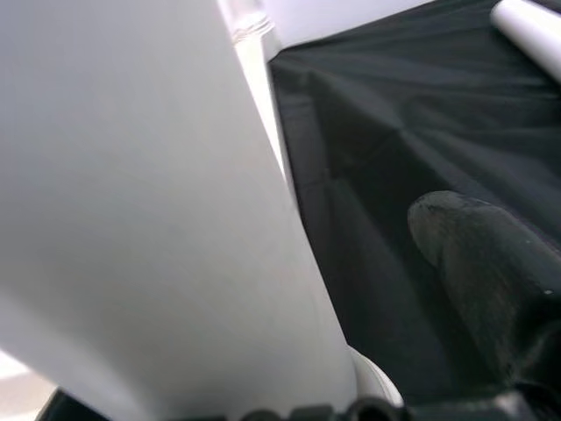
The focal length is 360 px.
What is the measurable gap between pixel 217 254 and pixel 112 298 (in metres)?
0.020

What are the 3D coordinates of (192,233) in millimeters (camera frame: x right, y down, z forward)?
(-16, 5, 65)

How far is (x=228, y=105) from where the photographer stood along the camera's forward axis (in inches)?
2.90

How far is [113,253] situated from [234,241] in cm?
2.3

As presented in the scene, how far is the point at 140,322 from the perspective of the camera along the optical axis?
64mm

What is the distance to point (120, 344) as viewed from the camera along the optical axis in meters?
0.063

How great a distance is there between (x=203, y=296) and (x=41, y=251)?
2.8 centimetres

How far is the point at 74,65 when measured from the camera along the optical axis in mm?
51

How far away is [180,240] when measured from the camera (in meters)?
0.064

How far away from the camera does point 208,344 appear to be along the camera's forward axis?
69 millimetres

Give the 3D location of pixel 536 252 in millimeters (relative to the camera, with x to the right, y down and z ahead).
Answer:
(49, 9, 67)

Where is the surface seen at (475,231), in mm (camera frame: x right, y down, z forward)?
(41, 5, 74)

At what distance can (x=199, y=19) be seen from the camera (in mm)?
66

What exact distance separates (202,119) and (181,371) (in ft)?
0.160

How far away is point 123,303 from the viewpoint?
6.2 cm

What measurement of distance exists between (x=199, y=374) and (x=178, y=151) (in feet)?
0.143

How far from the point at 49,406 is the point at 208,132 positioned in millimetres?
62

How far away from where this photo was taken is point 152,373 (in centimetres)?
6.6
